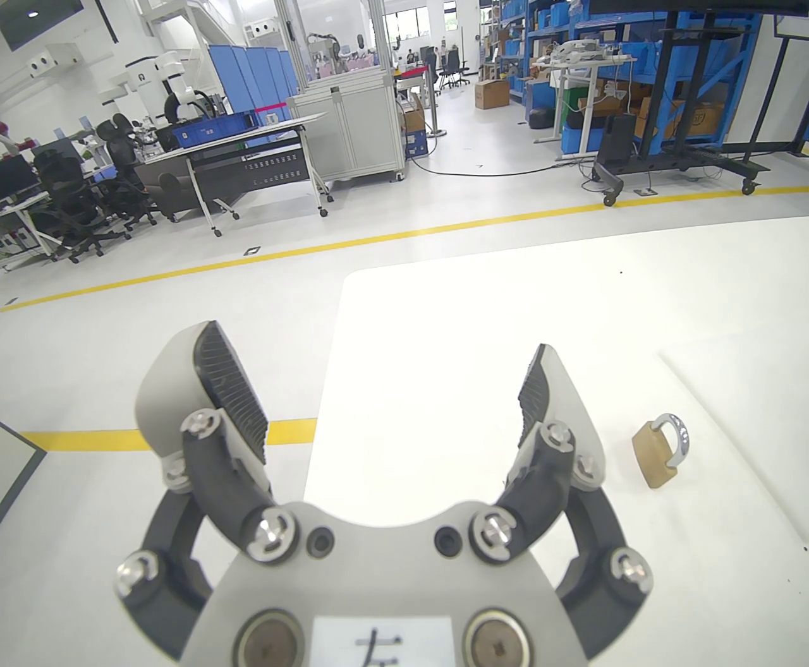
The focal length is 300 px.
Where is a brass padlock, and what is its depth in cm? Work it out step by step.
Location: (653, 452)
Endpoints: (648, 422), (676, 474)
Size in the image = sqrt((676 - 648)^2 + (474 - 422)^2) = 59 px
True size: about 4.2 cm
Distance from the camera = focal length * true size / size in the image = 300 * 4.2 / 59 = 21.4 cm
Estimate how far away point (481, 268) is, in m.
0.473
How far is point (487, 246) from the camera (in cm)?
188.3
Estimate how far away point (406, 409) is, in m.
0.328
